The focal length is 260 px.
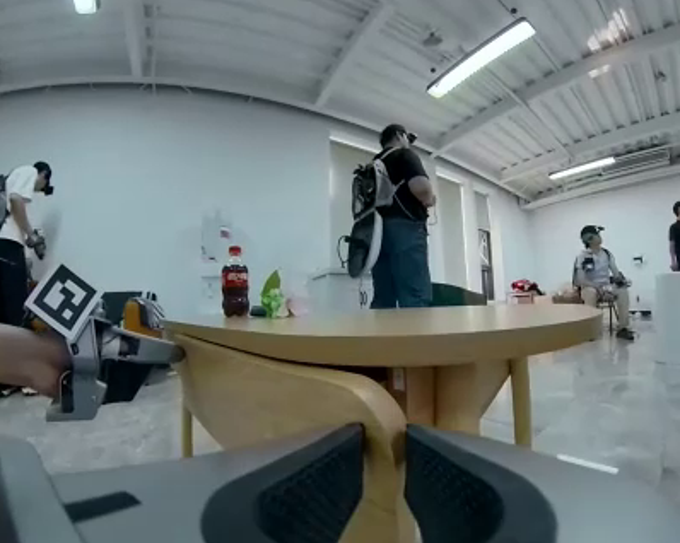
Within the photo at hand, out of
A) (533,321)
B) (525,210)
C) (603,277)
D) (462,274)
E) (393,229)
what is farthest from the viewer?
(525,210)

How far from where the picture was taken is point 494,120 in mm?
2730

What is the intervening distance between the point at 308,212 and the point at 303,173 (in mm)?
463

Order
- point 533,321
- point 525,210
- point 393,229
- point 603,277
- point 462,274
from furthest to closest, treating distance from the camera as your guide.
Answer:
point 525,210, point 462,274, point 603,277, point 393,229, point 533,321

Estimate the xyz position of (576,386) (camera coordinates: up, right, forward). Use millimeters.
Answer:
(-553, 1150, 865)

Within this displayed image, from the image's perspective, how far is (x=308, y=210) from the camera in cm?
282.2

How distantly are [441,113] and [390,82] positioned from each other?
2.962 feet

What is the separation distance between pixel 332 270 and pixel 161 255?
5.023ft

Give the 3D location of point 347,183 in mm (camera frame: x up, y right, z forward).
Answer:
(1092, 77, 3182)

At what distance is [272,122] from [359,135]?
1.151 m

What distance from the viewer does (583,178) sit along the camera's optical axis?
352.7cm

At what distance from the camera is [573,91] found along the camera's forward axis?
6.822 ft

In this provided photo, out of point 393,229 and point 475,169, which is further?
point 475,169

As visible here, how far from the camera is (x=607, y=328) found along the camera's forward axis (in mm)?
2136

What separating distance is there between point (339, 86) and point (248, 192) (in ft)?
5.258

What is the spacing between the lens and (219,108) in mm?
2533

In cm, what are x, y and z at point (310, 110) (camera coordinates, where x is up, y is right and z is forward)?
(198.5, -41.6, 301.2)

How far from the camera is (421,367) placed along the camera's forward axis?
15.6 centimetres

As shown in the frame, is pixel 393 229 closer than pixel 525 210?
Yes

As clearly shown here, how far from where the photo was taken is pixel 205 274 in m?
2.025

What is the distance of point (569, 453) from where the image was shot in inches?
17.52

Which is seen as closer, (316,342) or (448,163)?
(316,342)

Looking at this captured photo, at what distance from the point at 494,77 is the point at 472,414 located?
321.3 cm
